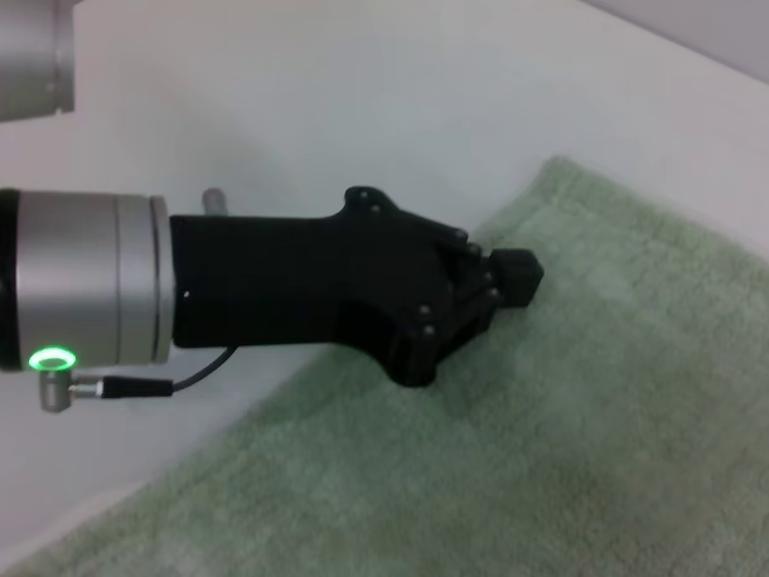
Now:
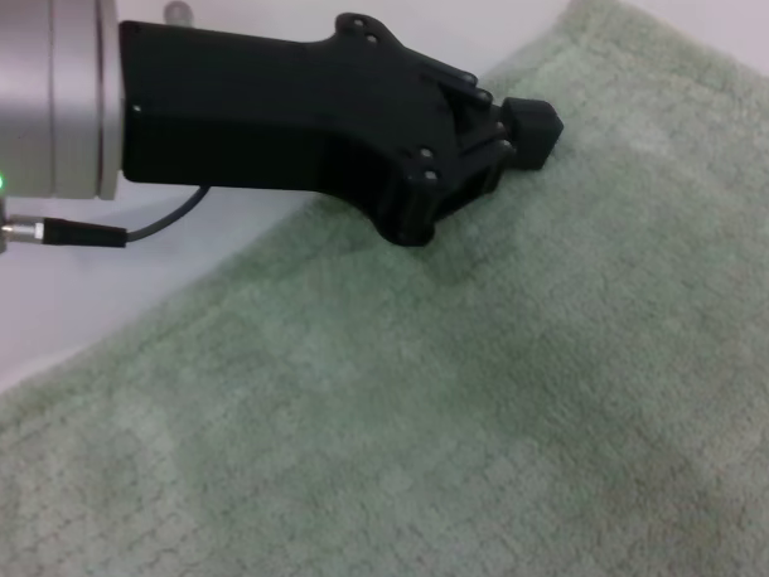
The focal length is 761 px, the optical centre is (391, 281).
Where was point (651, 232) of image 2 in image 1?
[620, 372]
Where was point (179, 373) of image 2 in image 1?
[214, 513]
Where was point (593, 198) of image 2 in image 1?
[569, 342]
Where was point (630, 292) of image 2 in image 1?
[605, 428]
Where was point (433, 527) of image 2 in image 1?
out of view
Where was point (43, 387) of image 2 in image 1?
[96, 530]
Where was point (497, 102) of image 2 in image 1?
[485, 254]
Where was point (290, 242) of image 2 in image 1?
[308, 389]
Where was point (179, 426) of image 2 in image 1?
[215, 563]
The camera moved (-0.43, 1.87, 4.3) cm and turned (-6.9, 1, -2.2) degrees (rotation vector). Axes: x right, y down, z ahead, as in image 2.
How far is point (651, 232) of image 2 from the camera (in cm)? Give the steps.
In image 1: (620, 372)
Lens distortion: small
Corrected for the turn = (620, 372) rotated by (6.9, -1, 2.2) degrees = (602, 288)
Parallax in y = 288 - 232 = 56 px
Pixels from centre = 288 - 281 = 7 px
Depth = (focal length * move down - pixels from centre * move ahead) / parallax = (761 * 1.87 - 7 * 4.3) / 56 = (1423.07 - 30.1) / 56 = 1392.97 / 56 = 24.9 cm
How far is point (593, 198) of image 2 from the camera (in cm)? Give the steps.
In image 1: (569, 342)
Lens distortion: small
Corrected for the turn = (569, 342) rotated by (6.9, -1, 2.2) degrees = (554, 257)
Parallax in y = 257 - 198 = 59 px
Pixels from centre = 257 - 281 = -24 px
Depth = (focal length * move down - pixels from centre * move ahead) / parallax = (761 * 1.87 - (-24) * 4.3) / 59 = (1423.07 - (-103.2)) / 59 = 1526.27 / 59 = 25.9 cm
